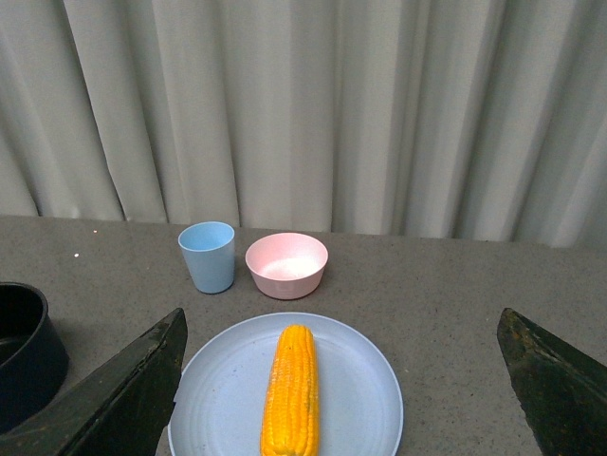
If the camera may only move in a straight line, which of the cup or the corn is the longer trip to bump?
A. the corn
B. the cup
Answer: B. the cup
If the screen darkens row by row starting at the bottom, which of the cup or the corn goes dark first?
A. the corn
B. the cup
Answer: A. the corn
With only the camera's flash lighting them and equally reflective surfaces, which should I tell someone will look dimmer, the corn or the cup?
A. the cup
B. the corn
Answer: A. the cup
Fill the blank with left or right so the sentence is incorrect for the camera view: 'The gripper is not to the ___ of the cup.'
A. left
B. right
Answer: B. right
